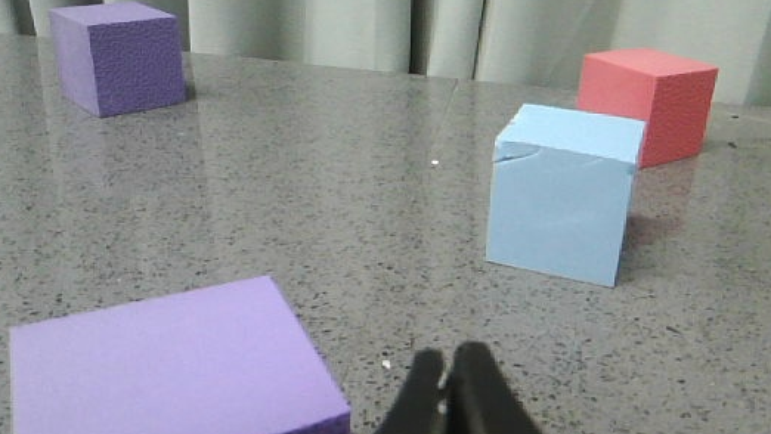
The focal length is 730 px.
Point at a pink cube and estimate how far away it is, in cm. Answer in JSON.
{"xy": [659, 87], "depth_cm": 44.0}
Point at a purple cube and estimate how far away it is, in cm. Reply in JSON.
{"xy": [180, 419], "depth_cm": 14.6}
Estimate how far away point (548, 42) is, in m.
0.63
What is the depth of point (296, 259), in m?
0.33
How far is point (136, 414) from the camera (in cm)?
14.7
